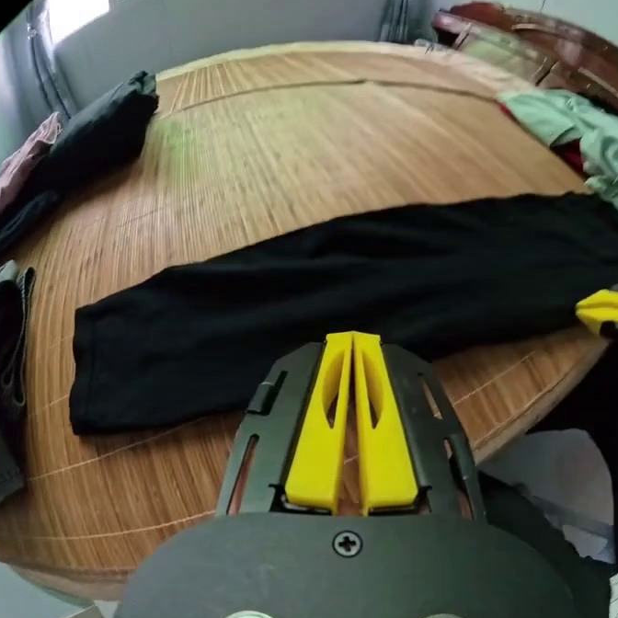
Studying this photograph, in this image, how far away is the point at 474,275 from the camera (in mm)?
230

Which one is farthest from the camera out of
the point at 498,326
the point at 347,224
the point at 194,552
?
the point at 347,224

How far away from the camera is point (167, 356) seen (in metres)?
0.214

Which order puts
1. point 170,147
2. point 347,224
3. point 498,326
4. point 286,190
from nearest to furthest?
point 498,326 → point 347,224 → point 286,190 → point 170,147

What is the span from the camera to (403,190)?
0.316 metres

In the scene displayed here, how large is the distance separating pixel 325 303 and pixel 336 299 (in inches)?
0.41

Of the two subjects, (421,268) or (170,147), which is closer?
(421,268)

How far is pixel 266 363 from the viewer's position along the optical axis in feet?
0.674

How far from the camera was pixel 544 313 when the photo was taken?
0.653ft

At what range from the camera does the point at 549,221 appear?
278 millimetres

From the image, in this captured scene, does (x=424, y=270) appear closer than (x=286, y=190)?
Yes

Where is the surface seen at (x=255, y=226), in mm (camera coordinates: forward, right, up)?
(291, -62, 94)

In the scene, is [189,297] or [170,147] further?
[170,147]

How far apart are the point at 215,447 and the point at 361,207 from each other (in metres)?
0.293

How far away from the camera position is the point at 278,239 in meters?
0.270

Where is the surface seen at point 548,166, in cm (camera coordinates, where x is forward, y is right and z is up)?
(41.2, 56.4, 38.2)

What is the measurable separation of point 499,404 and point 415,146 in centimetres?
42.5

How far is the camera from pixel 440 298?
8.64 inches

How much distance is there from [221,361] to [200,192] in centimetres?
25.4

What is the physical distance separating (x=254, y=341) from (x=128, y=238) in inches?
10.02

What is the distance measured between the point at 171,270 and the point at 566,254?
49.4 cm

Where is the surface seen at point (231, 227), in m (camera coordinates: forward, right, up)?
(0.293, -0.091, 0.095)

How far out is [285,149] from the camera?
374mm
